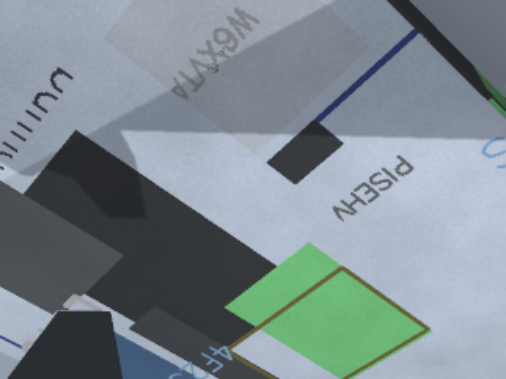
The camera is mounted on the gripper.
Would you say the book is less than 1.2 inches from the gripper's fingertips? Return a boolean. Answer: False
